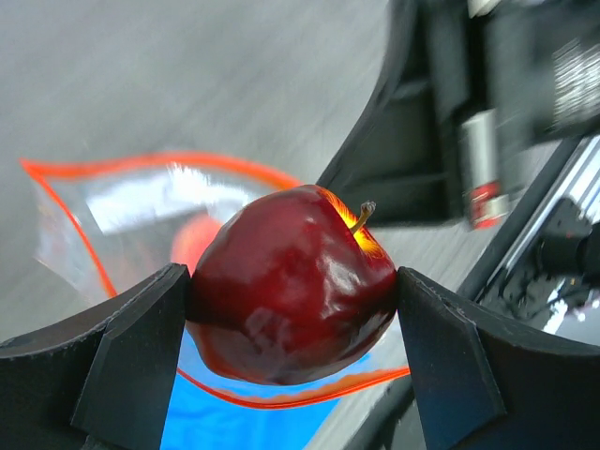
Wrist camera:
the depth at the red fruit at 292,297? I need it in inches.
4.6 inches

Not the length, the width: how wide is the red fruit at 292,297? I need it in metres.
0.077 metres

